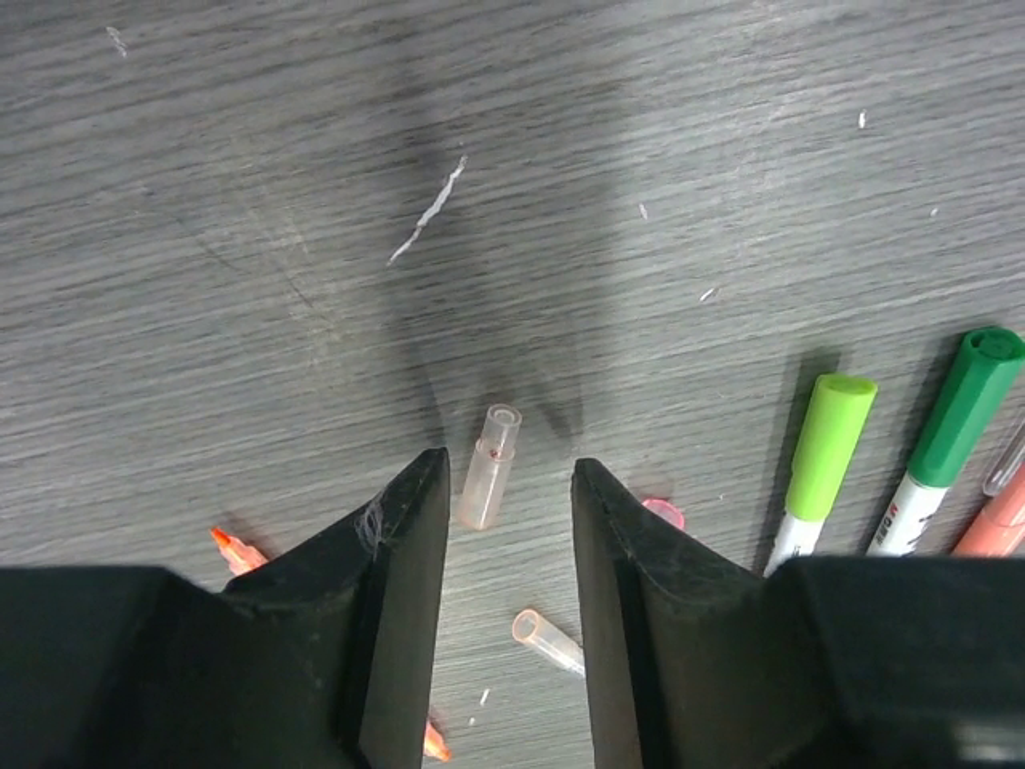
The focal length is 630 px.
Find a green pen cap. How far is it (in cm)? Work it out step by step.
Position in the image: (990, 356)
Edge pixels: (941, 394), (989, 420)
Size in pixels = sqrt((989 - 941)**2 + (420 - 394)**2) = 55 px
Physical size ~ 1.2 cm
Depth = focal length * physical size / size in pixels = 630 * 1.2 / 55 = 13.7 cm
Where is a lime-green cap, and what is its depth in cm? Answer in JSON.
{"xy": [841, 399], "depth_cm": 13.7}
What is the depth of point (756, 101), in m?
0.112
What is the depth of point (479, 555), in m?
0.176
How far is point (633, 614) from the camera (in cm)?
7.0
